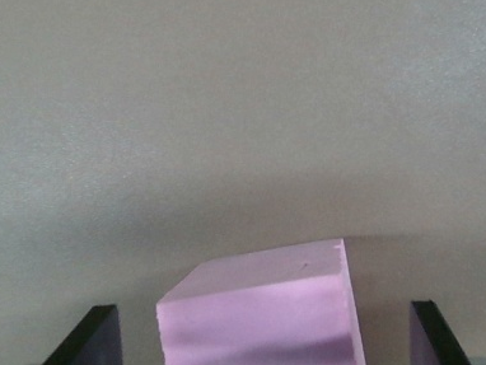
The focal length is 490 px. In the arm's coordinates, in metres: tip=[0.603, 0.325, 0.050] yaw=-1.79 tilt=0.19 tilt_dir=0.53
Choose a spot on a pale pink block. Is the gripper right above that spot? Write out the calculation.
Pale pink block: pixel (266, 345)
Where the gripper would land: (267, 309)
Gap right in the image ≈ 0.003 m
Gap up in the image ≈ -0.005 m
Image right, in the arm's axes = (cos(yaw), sin(yaw)) = (cos(-1.79), sin(-1.79)) = (-0.217, -0.976)
Image up, in the arm's axes = (-sin(yaw), cos(yaw)) = (0.976, -0.217)
Move = gap right · image right + gap up · image up = 0.003 · (-0.217, -0.976) + (-0.005) · (0.976, -0.217) = (-0.006, -0.002) m
New position = tip + move = (0.603, 0.325) + (-0.006, -0.002) = (0.597, 0.323) m
Length of the move = √((-0.006)² + (-0.002)²) = 0.006 m
Lined up (within 0.02 m)? 0.006 < 0.02, so yes
